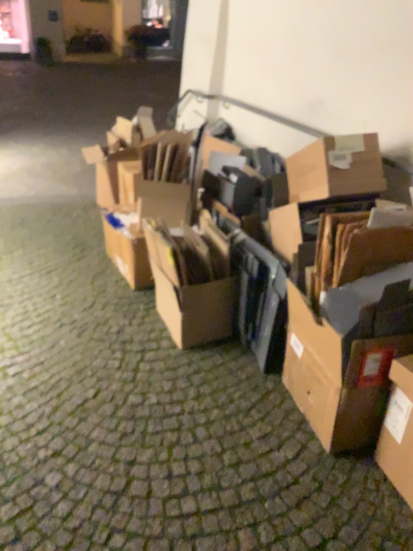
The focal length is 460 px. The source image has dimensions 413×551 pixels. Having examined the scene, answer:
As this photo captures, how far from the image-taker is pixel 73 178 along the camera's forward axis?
4.80 m

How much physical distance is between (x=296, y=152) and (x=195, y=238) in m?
0.59

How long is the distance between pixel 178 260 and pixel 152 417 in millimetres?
654

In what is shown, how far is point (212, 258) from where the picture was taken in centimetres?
210

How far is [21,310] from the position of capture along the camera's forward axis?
2434 millimetres

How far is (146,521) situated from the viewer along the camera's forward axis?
1.41 metres

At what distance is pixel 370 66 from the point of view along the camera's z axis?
82.7 inches

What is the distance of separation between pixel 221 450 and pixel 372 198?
3.89ft

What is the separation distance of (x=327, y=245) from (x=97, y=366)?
1.14 meters

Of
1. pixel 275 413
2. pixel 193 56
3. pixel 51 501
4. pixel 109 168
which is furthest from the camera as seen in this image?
pixel 193 56

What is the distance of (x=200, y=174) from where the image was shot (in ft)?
8.89

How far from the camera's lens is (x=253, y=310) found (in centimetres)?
207

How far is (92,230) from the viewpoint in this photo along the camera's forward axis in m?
3.45

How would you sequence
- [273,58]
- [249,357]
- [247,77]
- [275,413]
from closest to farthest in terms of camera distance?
[275,413], [249,357], [273,58], [247,77]

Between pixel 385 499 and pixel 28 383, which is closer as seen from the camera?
pixel 385 499

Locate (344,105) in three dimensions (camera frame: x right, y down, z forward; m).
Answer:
(0.69, -0.82, 2.31)

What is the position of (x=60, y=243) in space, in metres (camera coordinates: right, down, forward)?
(-1.01, -0.18, 3.23)

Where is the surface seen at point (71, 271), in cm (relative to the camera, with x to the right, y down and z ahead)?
(-83, 1, 285)

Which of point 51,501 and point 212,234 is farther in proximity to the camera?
point 212,234

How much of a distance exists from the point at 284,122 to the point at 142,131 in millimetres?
1211

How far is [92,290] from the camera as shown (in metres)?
2.65

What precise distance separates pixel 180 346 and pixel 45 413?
66cm

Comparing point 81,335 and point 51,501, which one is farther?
point 81,335
